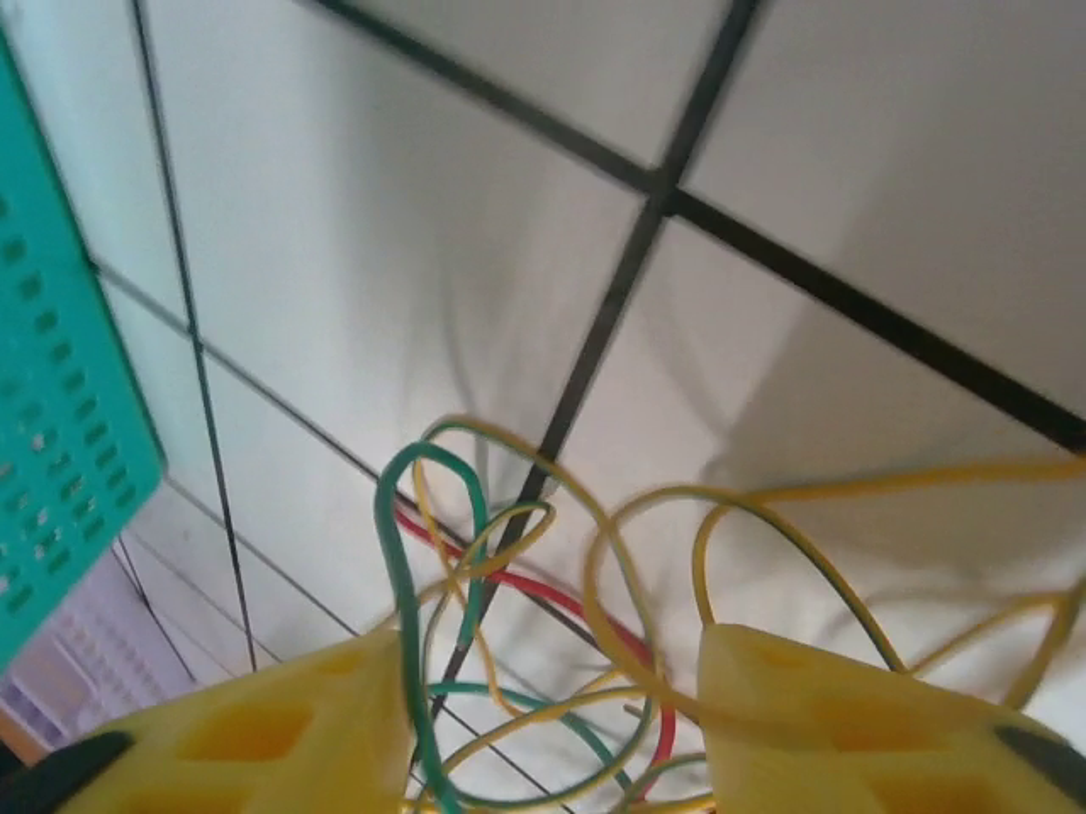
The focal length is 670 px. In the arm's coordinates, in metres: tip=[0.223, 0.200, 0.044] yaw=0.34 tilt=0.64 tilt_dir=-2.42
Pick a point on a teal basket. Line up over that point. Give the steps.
Teal basket: pixel (80, 465)
Where the gripper would land: (662, 515)
Gap right in the image ≈ -0.169 m
Gap up in the image ≈ -0.049 m, ignoring height (the point only appears above the landing spot because of the viewpoint)
Image right, in the arm's axes = (cos(yaw), sin(yaw)) = (cos(0.34), sin(0.34)) = (0.943, 0.333)
Image up, in the arm's axes = (-sin(yaw), cos(yaw)) = (-0.333, 0.943)
Move = gap right × image right + gap up × image up = -0.169 × (0.943, 0.333) + (-0.049) × (-0.333, 0.943) = (-0.143, -0.102) m
New position = tip + move = (0.223, 0.200) + (-0.143, -0.102) = (0.080, 0.098) m
Length of the move = √((-0.143)² + (-0.102)²) = 0.176 m
Lined up before moving (within 0.02 m)? 0.176 ≥ 0.02, so no
